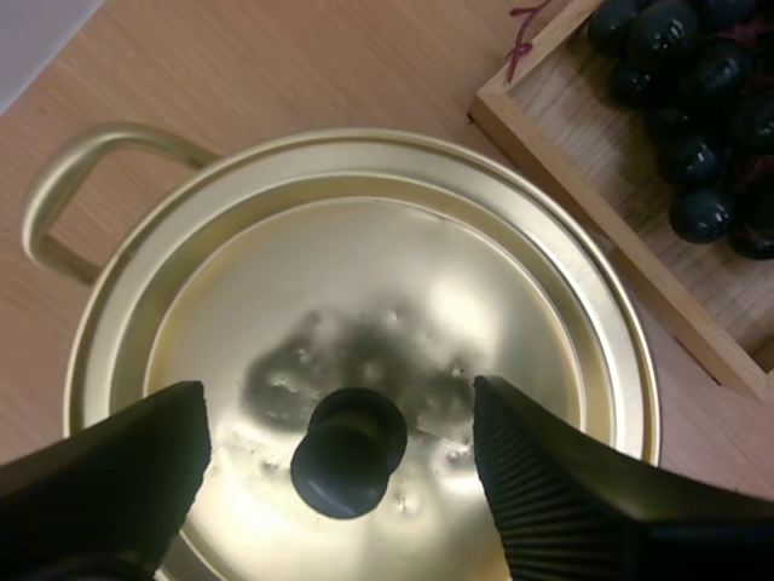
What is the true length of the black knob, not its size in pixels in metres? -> 0.033 m.
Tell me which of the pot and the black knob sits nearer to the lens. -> The black knob.
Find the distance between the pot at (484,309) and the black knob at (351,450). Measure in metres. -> 0.054 m.
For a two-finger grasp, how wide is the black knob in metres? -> 0.023 m.
